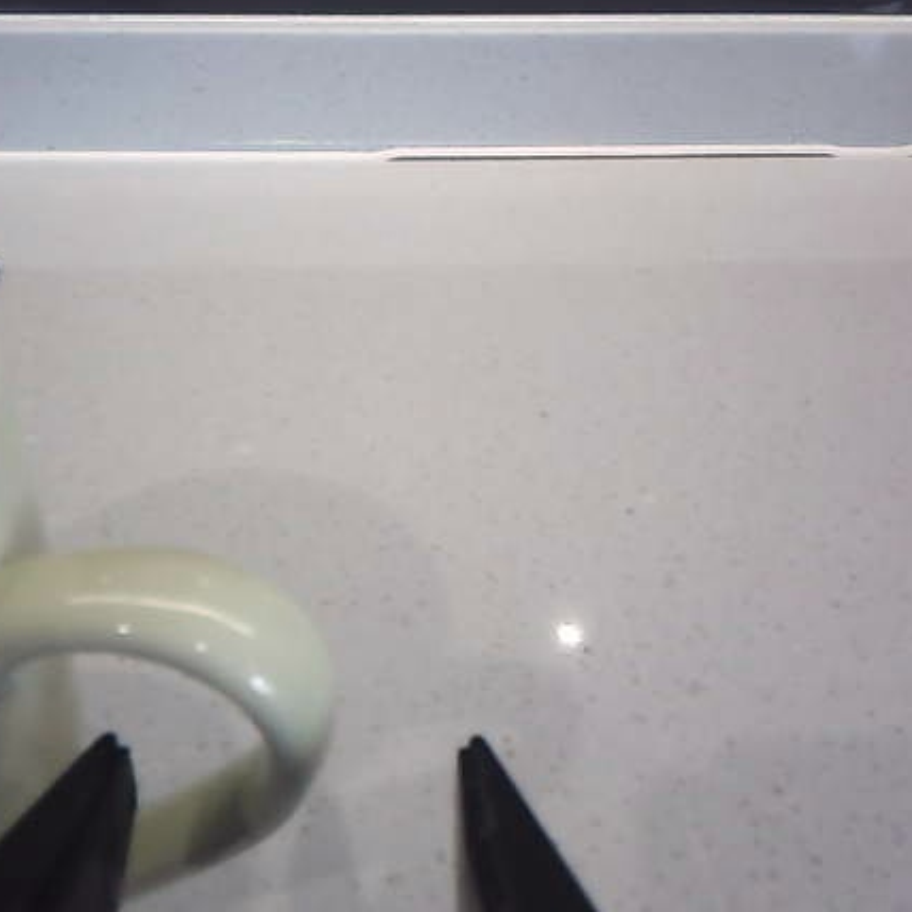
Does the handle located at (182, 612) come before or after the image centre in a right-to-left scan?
After.
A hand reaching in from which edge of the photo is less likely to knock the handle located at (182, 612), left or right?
Right.
